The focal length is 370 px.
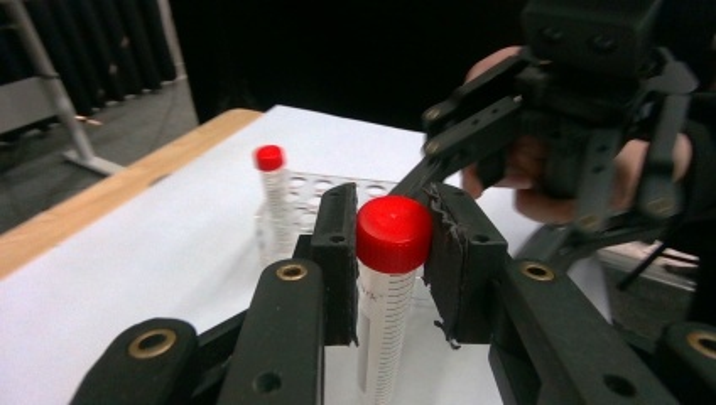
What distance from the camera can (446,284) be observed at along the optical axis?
8.3 centimetres

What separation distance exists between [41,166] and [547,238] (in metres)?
2.094

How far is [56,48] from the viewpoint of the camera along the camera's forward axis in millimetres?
1769

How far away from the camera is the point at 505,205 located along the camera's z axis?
429 mm

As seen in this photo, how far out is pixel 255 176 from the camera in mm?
470

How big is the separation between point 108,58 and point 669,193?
2521mm

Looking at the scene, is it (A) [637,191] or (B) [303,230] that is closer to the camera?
(A) [637,191]

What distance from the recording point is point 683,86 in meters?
0.146

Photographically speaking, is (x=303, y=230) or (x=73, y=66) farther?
(x=73, y=66)

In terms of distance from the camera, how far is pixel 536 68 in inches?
7.05

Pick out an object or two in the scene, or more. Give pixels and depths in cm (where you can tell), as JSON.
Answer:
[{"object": "clear centrifuge tube", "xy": [384, 324]}, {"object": "red cap", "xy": [271, 157], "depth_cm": 26.0}, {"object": "clear plastic rack", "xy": [306, 203]}]

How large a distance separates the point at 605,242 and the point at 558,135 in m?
0.063

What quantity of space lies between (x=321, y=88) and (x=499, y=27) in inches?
23.91

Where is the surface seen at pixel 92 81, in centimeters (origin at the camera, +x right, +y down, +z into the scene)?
(-143.4, -65.4, 196.8)

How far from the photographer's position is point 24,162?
1625 millimetres

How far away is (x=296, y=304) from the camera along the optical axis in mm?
63

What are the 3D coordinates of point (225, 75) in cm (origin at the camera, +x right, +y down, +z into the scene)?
(-52.3, -50.9, 145.8)
